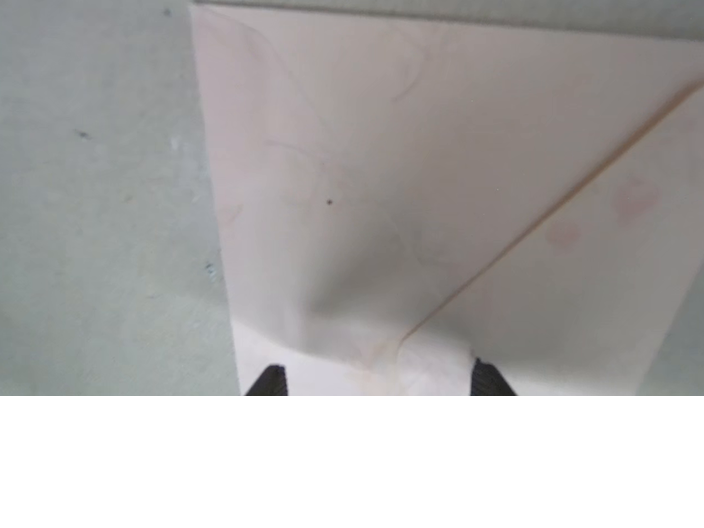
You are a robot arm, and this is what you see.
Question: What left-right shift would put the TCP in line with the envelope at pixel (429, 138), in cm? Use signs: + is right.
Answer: 1

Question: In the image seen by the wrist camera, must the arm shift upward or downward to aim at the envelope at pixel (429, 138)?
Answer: up

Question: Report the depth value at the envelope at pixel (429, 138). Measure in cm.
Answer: 8

